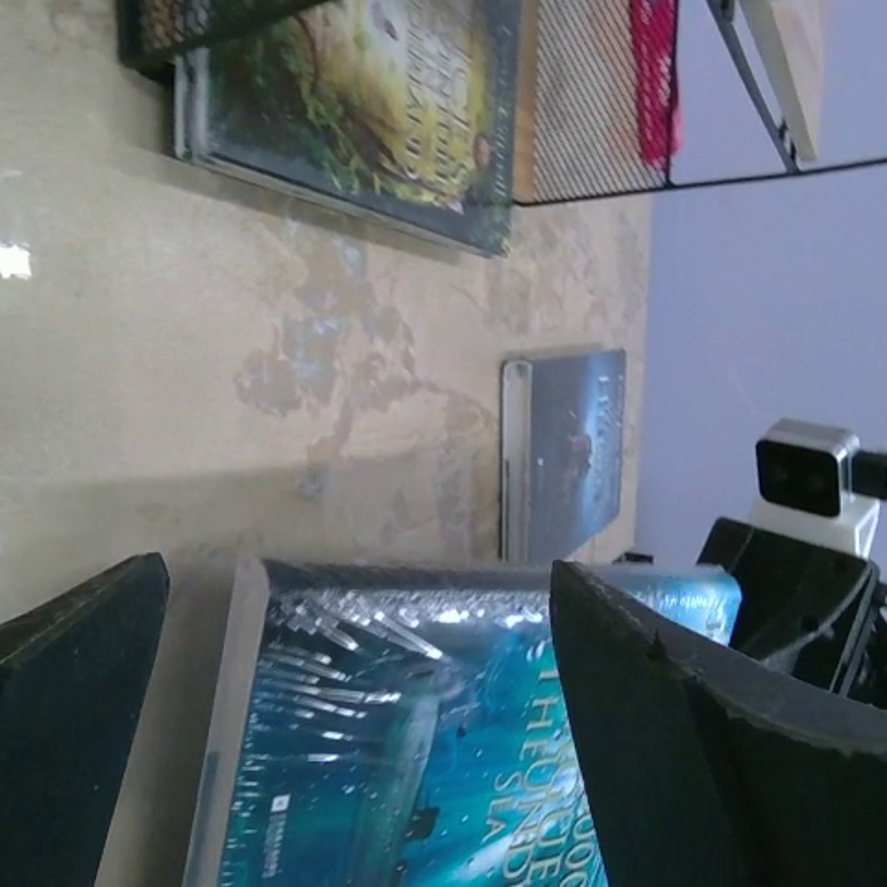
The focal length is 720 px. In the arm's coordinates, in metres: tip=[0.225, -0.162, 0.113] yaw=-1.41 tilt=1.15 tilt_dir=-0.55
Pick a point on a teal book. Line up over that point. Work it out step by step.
Teal book: at (392, 747)
Where the gripper would land: (55, 516)
Gap right in the image ≈ 0.056 m
Gap up in the image ≈ -0.069 m
Image right, in the arm's axes = (cos(yaw), sin(yaw)) = (cos(-1.41), sin(-1.41)) = (0.160, -0.987)
Image up, in the arm's axes = (-sin(yaw), cos(yaw)) = (0.987, 0.160)
Move = gap right * image right + gap up * image up = 0.056 * (0.160, -0.987) + (-0.069) * (0.987, 0.160) = (-0.059, -0.066) m
New position = tip + move = (0.225, -0.162) + (-0.059, -0.066) = (0.166, -0.228) m
Length of the move = sqrt((-0.059)^2 + (-0.066)^2) = 0.089 m
Lined up to begin with (within 0.02 m)? 0.089 >= 0.02, so no
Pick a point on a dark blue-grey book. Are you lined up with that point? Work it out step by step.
Dark blue-grey book: at (564, 398)
Where the gripper would land: (55, 516)
Gap right in the image ≈ 0.370 m
Gap up in the image ≈ 0.035 m
Image right, in the arm's axes = (cos(yaw), sin(yaw)) = (cos(-1.41), sin(-1.41)) = (0.160, -0.987)
Image up, in the arm's axes = (-sin(yaw), cos(yaw)) = (0.987, 0.160)
Move = gap right * image right + gap up * image up = 0.370 * (0.160, -0.987) + 0.035 * (0.987, 0.160) = (0.094, -0.360) m
New position = tip + move = (0.225, -0.162) + (0.094, -0.360) = (0.319, -0.522) m
Length of the move = sqrt(0.094^2 + (-0.360)^2) = 0.372 m
Lined up (within 0.02 m)? 0.372 >= 0.02, so no
